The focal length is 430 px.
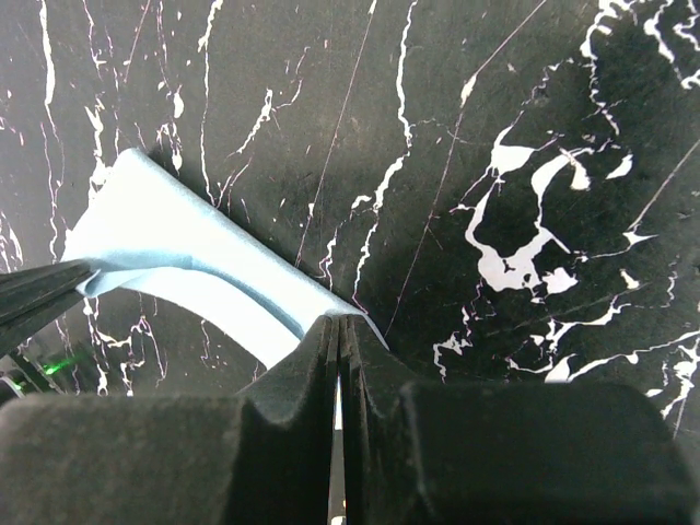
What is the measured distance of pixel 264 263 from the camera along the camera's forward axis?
0.165 metres

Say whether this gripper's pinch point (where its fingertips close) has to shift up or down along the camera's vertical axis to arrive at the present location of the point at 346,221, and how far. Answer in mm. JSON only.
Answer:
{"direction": "up", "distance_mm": 31}

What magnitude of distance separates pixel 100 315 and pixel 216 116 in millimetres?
182

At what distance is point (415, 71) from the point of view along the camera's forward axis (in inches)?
4.37

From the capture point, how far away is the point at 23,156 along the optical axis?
0.252 meters

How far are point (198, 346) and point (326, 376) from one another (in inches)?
5.44

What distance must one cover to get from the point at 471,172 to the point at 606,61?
0.121 ft

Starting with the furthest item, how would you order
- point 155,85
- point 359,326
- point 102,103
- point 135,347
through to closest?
1. point 135,347
2. point 102,103
3. point 155,85
4. point 359,326

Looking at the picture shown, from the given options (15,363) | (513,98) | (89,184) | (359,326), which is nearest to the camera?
(513,98)

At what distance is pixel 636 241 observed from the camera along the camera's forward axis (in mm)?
98

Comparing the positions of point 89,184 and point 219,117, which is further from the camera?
point 89,184

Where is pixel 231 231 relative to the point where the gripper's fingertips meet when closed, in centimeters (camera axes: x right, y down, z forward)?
(-3.9, -3.1, 1.9)

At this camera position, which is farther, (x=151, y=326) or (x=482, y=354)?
(x=151, y=326)

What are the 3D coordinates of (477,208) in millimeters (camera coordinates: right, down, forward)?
(34, -16, 115)

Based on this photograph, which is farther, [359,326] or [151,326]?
[151,326]

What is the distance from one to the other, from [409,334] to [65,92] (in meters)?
0.198

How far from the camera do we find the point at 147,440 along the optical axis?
0.106 ft

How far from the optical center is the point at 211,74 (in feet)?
0.489

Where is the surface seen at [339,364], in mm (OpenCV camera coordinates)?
(-3, 26, 116)

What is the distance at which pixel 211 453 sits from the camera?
0.112 feet

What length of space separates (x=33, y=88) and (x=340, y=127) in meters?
0.189

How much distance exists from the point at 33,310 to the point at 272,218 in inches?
3.43

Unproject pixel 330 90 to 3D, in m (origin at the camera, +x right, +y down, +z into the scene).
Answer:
(-0.006, -0.052, 0.126)

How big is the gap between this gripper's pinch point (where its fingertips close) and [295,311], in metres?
0.021

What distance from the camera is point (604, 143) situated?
3.71 inches

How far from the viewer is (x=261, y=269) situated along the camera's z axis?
6.58 inches

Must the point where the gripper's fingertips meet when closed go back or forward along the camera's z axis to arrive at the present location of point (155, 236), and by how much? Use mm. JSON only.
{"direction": "forward", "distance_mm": 40}
